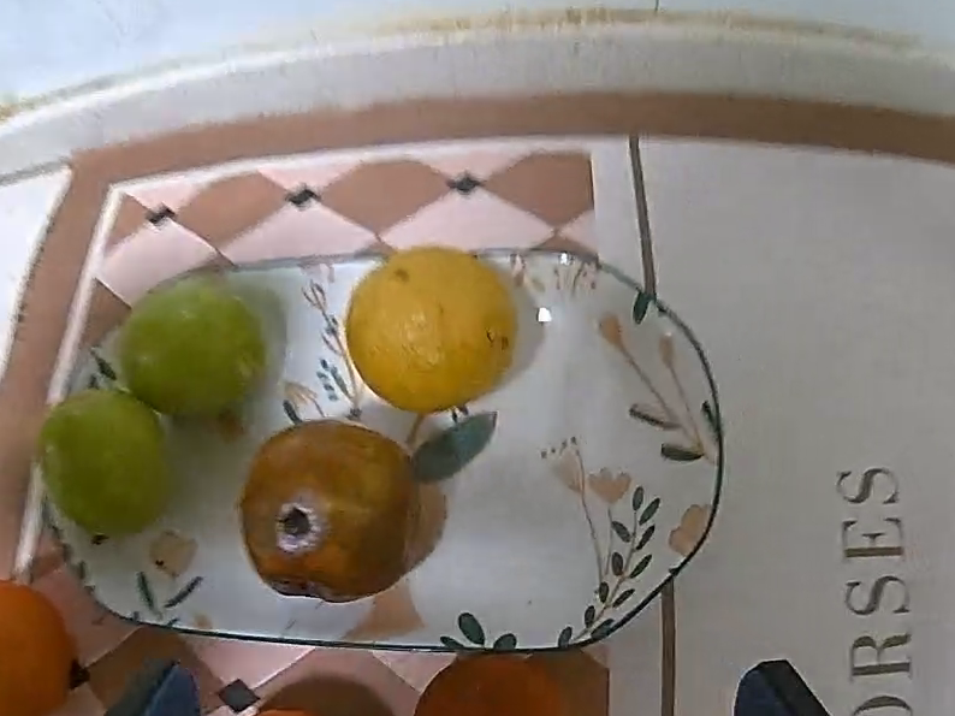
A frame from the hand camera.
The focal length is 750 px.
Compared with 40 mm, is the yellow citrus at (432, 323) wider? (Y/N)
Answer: Y
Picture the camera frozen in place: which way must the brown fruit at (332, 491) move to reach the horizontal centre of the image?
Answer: right
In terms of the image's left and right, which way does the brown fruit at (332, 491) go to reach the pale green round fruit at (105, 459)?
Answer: left
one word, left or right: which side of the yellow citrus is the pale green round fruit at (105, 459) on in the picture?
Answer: left
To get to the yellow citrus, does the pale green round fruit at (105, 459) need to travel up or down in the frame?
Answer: up
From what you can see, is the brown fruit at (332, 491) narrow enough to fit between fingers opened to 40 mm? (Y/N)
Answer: N
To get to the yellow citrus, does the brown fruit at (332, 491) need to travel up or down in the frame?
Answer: up
